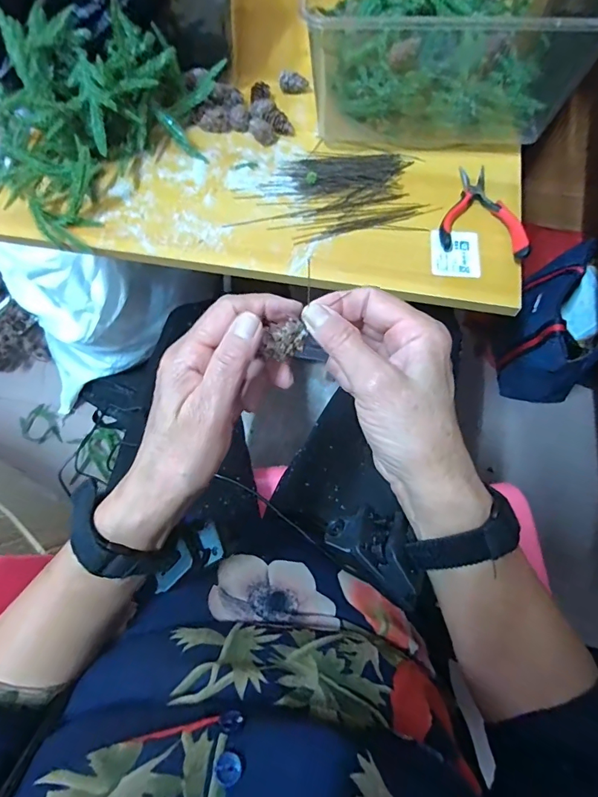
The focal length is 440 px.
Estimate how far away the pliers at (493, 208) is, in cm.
47.7
